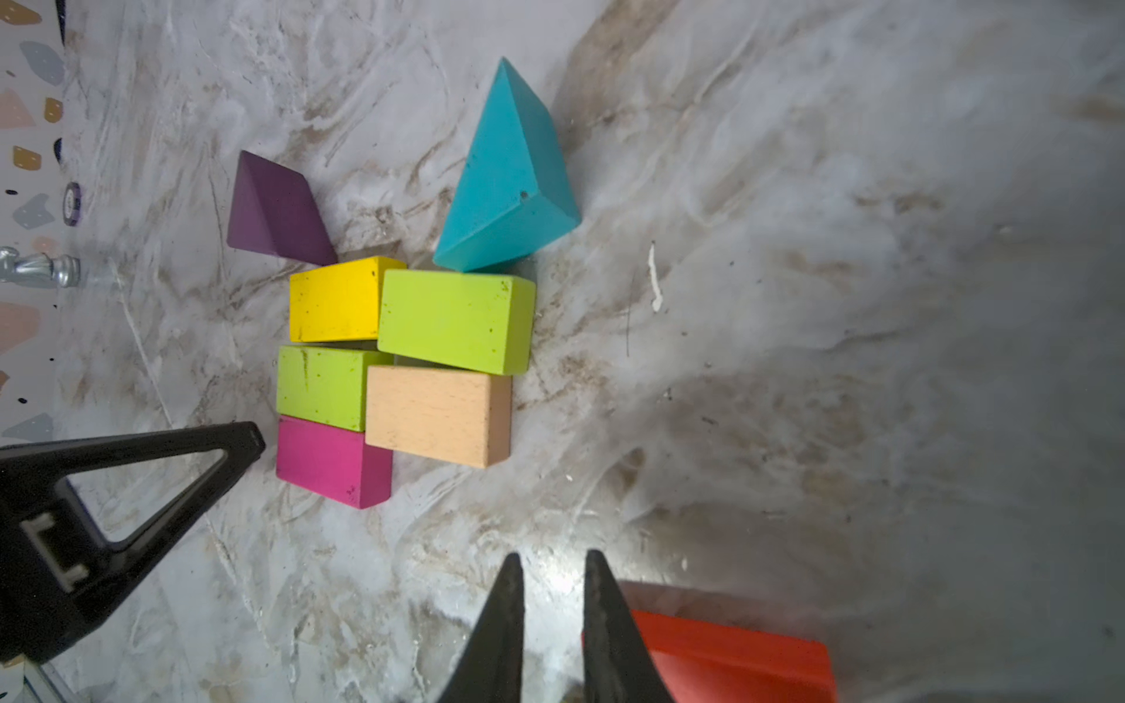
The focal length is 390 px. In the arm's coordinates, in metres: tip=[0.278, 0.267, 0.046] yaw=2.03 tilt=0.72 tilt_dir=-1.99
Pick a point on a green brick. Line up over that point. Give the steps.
Green brick: at (451, 318)
Going straight down, the gripper lands at: (606, 531)
Gap right in the picture ≈ -0.048 m
Gap up in the picture ≈ 0.063 m
Picture right, in the arm's axes = (cos(yaw), sin(yaw)) = (cos(2.03), sin(2.03)) = (-0.443, 0.896)
Picture up, in the arm's axes = (-sin(yaw), cos(yaw)) = (-0.896, -0.443)
Move = gap right × picture right + gap up × picture up = -0.048 × (-0.443, 0.896) + 0.063 × (-0.896, -0.443) = (-0.035, -0.071) m
Target = tip + move = (0.278, 0.267) + (-0.035, -0.071) = (0.243, 0.196) m
Length of the move = √((-0.035)² + (-0.071)²) = 0.079 m
Lined up to begin with (within 0.02 m)? 0.079 ≥ 0.02, so no
